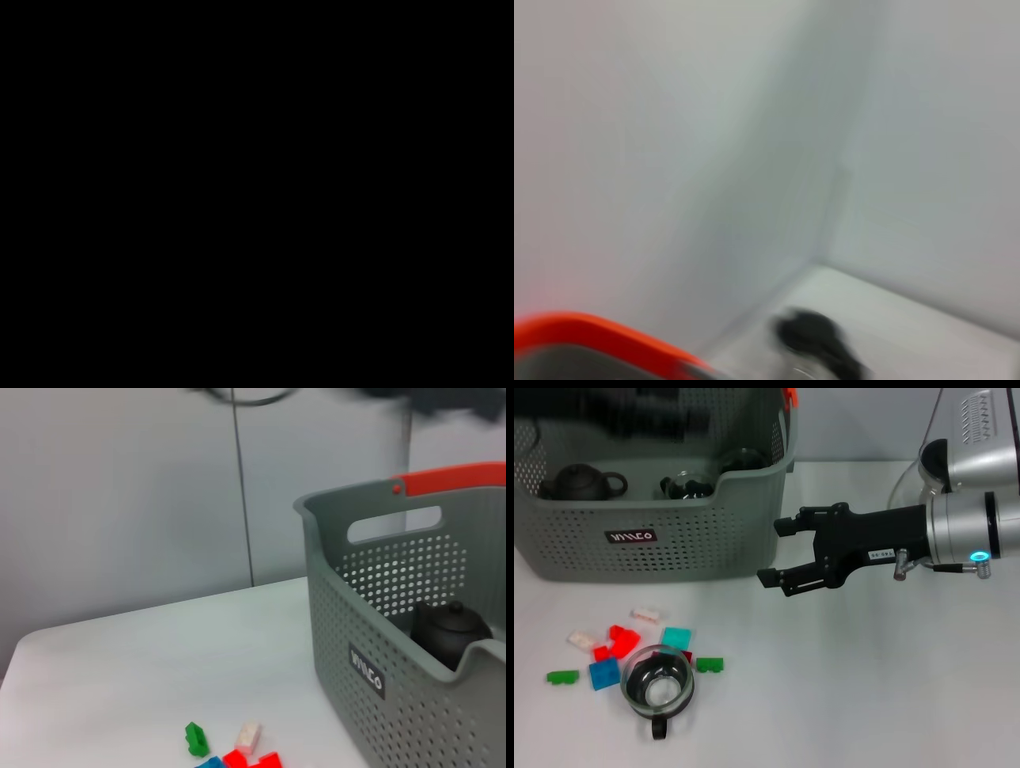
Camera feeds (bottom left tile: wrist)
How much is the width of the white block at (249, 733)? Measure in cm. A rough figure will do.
The white block at (249, 733): about 2 cm.
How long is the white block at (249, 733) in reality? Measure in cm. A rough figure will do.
Maybe 3 cm.
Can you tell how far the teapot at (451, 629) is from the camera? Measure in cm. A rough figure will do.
49 cm or so.
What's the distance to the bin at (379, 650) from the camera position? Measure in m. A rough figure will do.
That's 0.33 m.
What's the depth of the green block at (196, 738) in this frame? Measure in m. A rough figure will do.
Somewhere near 0.44 m.
